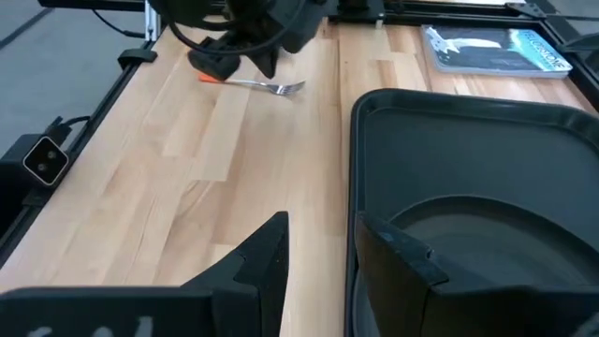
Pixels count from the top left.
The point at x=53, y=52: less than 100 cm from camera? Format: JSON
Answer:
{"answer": false}
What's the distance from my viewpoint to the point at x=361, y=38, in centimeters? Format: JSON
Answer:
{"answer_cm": 56.3}
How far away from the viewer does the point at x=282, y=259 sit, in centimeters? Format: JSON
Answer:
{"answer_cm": 8.4}
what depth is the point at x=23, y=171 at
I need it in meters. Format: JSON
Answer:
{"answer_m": 0.309}
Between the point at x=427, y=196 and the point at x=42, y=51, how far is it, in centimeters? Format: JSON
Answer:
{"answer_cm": 267.2}
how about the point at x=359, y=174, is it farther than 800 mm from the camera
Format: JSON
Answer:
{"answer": false}
